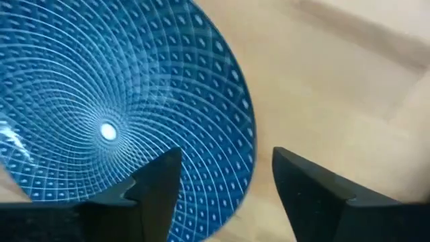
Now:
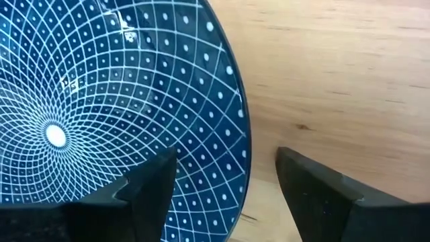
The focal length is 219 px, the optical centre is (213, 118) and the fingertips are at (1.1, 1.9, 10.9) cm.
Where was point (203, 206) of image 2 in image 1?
[207, 203]
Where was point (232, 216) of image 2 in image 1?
[227, 215]
